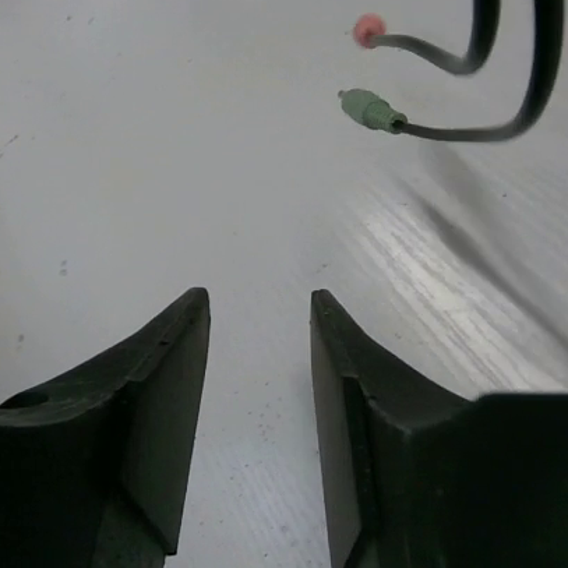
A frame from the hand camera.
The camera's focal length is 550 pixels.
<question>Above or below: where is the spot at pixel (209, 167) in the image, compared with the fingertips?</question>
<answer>Above</answer>
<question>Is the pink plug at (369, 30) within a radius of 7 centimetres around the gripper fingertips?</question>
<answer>No</answer>
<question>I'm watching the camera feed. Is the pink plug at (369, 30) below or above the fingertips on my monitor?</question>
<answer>Above</answer>
